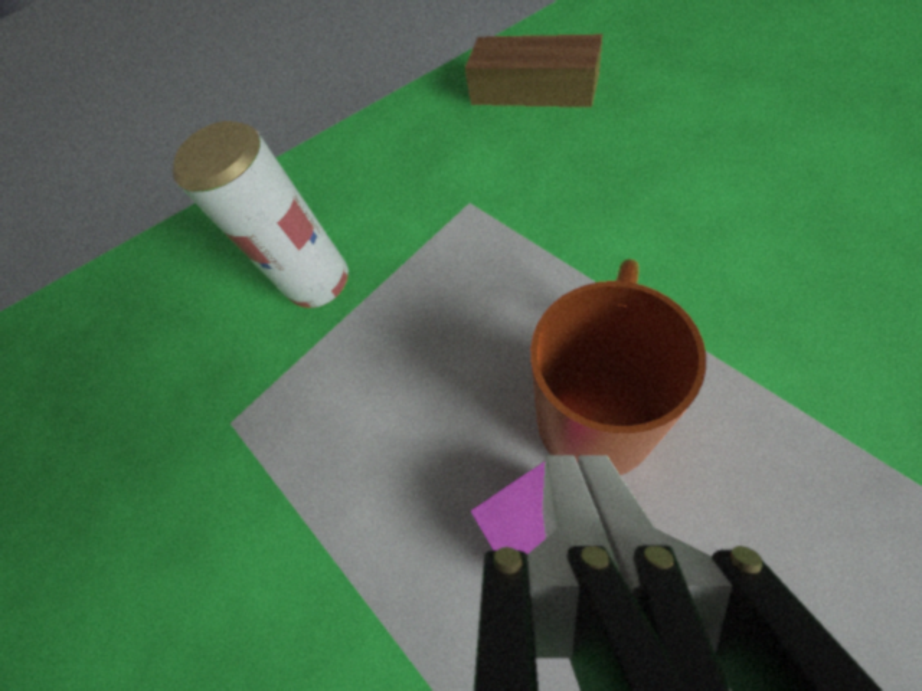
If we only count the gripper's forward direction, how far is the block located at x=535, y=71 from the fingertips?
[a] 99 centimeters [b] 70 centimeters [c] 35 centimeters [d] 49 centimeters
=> c
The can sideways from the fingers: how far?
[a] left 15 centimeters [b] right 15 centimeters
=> a
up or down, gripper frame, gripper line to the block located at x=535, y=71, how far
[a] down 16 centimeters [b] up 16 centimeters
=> b
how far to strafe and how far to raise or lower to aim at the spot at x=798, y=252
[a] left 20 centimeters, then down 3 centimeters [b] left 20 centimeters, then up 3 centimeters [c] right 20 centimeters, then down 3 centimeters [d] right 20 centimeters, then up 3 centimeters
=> d
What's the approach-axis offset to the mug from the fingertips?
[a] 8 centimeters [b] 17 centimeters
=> b
